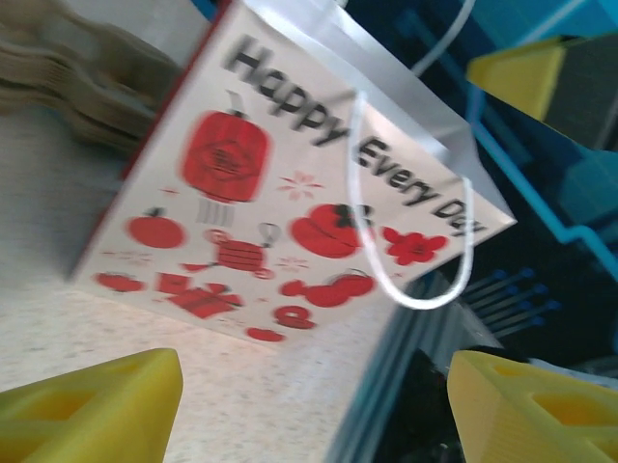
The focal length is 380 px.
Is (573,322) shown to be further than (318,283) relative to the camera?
Yes

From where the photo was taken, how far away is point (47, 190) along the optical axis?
330 millimetres

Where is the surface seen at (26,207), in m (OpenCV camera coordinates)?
(-0.236, -0.019, 0.311)

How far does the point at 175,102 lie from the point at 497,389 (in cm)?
17.3

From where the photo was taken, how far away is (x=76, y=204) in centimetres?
33.9

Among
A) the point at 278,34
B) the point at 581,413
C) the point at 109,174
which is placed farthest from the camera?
the point at 109,174

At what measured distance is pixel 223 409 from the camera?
1.082 feet

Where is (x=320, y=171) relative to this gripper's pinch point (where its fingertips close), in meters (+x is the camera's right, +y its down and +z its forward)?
(0.005, -0.067, 0.114)

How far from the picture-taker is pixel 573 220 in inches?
22.69

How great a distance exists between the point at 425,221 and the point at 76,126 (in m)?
0.31

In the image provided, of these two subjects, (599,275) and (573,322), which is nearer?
(599,275)

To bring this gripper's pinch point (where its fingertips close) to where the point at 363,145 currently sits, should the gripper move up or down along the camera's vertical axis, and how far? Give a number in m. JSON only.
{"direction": "up", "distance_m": 0.078}

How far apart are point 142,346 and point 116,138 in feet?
0.61

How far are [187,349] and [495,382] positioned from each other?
31.2 cm

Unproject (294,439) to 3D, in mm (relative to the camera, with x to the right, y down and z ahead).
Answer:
(-14, 200, 357)

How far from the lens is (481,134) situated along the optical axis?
587mm

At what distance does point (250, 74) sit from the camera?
0.17 m

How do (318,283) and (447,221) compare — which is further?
(318,283)

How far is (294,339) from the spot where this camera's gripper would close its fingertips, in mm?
297

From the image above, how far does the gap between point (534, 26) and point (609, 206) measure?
282mm

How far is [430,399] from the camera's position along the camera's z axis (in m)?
0.44

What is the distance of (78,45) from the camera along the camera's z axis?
0.31m

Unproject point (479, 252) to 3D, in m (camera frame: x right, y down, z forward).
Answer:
(0.303, 0.038, 0.666)

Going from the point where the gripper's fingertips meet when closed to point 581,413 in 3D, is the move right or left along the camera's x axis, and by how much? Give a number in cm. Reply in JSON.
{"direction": "right", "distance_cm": 4.9}

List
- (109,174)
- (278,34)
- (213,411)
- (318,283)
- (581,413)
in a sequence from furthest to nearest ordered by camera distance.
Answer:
(109,174)
(213,411)
(318,283)
(278,34)
(581,413)

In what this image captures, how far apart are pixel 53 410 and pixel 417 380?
0.50m

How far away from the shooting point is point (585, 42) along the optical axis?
0.584 ft
